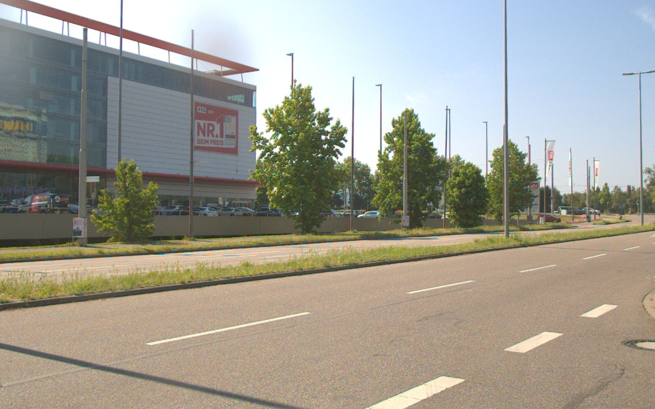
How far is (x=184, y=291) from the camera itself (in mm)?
12571

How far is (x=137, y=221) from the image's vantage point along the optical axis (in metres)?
34.8

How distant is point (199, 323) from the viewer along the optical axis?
9.18 metres

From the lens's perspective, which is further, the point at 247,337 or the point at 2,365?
the point at 247,337

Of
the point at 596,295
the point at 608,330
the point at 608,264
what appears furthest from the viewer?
the point at 608,264

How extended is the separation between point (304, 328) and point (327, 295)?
10.4 ft

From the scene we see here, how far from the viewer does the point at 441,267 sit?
18466 mm

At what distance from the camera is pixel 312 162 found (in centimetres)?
4703

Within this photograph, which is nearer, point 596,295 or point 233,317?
point 233,317

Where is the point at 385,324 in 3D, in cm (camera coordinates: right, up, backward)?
(79, -158, -926)

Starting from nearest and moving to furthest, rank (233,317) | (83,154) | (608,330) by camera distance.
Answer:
(608,330), (233,317), (83,154)

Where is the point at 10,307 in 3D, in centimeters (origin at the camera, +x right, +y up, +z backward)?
(-469, -145, -1008)

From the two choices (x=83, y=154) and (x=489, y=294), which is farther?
(x=83, y=154)

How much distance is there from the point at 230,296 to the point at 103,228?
25.4 metres

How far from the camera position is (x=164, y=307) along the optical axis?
35.4ft

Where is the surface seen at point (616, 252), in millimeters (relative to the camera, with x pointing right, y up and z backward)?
(10761, -1705, -24938)

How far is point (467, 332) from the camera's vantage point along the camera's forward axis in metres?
8.69

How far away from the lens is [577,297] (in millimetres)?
12194

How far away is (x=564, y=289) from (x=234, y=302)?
672cm

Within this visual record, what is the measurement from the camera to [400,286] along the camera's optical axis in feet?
45.1

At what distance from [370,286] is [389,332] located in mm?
5172

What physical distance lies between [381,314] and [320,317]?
0.95 meters

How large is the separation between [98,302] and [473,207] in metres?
63.1
